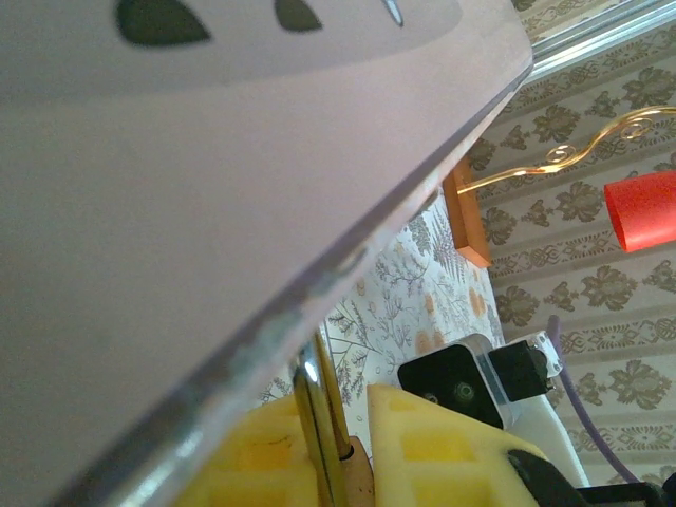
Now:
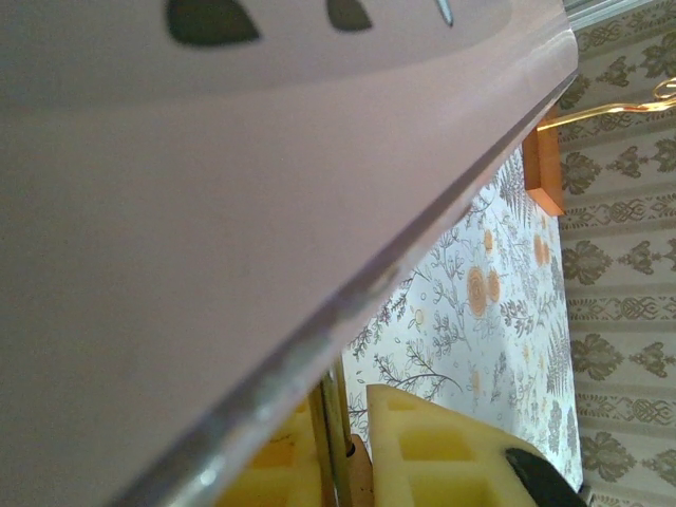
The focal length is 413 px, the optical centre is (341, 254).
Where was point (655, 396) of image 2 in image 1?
[596, 424]
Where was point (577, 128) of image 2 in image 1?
[491, 186]
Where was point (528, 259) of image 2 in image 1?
[467, 312]
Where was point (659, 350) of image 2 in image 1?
[591, 380]
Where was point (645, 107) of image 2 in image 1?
[543, 169]
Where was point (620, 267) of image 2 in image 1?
[547, 307]
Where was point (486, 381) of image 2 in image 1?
hidden
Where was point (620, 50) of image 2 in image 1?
[515, 119]
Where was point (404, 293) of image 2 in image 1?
[360, 370]
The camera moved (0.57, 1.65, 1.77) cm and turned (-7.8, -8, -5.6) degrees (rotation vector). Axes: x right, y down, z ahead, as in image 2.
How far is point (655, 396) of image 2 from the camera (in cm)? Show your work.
In image 1: (596, 424)
Lens distortion: small
With the camera's turn undone = (596, 424) rotated by (7.8, 8, 5.6) degrees = (650, 402)
Shift in y = 402 - 396 = 6 px, too small to triangulate
Depth by eye ≈ 55.6 cm
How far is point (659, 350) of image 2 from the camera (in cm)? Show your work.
In image 1: (591, 380)
Lens distortion: small
With the camera's turn undone = (591, 380) rotated by (7.8, 8, 5.6) degrees = (654, 358)
Shift in y = 358 - 350 = 8 px, too small to triangulate
Depth by eye ≈ 55.7 cm
